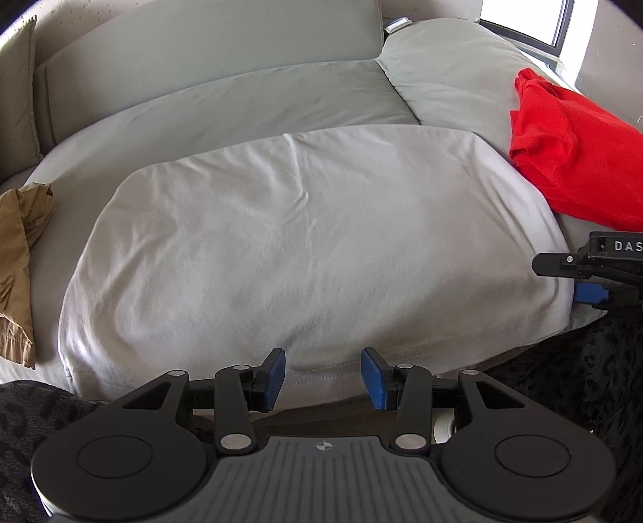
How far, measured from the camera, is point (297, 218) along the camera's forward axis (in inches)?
8.62

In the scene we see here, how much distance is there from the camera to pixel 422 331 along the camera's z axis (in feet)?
0.57

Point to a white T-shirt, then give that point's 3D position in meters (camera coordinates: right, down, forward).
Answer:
(305, 241), at (-0.014, -0.028, 0.205)

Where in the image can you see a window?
[522, 20]

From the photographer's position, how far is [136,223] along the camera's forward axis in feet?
0.73

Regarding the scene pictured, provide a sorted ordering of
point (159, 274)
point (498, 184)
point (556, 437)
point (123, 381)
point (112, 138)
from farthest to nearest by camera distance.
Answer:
point (112, 138)
point (498, 184)
point (159, 274)
point (123, 381)
point (556, 437)

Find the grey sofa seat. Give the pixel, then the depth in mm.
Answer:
[249, 96], 392 mm

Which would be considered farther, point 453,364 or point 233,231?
point 233,231

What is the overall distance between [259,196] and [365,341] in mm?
149

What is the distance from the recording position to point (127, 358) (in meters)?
0.16

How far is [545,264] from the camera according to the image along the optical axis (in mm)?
161

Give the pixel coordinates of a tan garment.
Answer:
(17, 257)

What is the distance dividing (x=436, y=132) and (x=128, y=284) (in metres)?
0.33

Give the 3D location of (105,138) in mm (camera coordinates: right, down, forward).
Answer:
(-399, -260, 385)

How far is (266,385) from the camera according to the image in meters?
0.10

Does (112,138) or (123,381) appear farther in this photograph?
(112,138)

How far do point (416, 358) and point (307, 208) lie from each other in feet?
0.44

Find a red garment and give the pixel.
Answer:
[579, 157]

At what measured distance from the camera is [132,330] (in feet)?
0.56

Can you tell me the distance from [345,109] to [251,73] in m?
0.27

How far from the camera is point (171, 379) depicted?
8.5 cm

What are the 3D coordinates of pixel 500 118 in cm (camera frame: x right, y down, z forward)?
(21.4, -19.9, 27.8)
